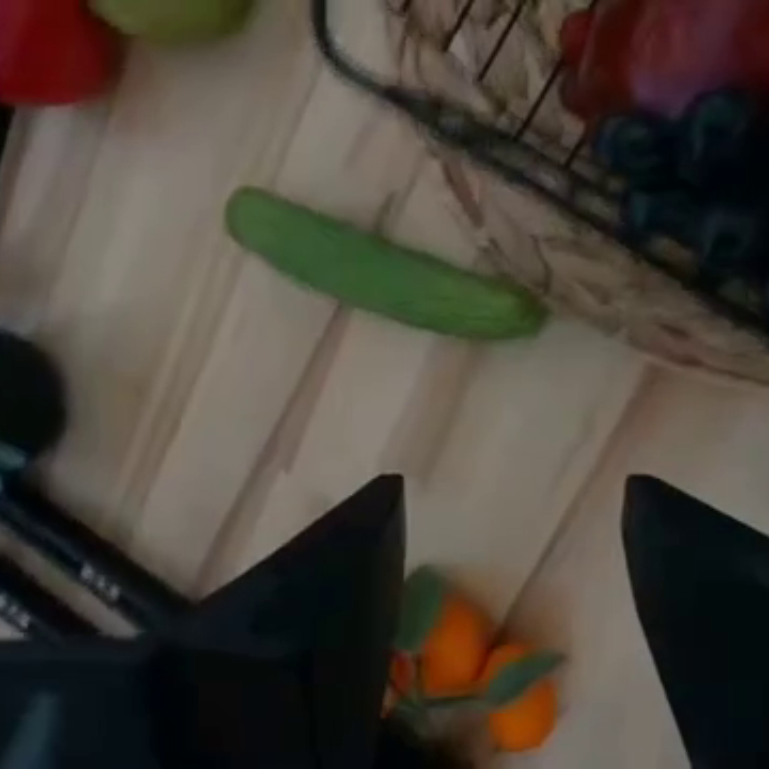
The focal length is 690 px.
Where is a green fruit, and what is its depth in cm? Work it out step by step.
Location: (381, 276)
Endpoints: (227, 217), (533, 333)
Size in the image = sqrt((533 - 227)^2 + (333 - 217)^2) = 327 px
Physical size: about 15.7 cm
Distance from the camera = focal length * physical size / size in the image = 690 * 15.7 / 327 = 33.1 cm
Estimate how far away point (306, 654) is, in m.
0.058
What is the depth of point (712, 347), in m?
0.289
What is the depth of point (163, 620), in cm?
38.1
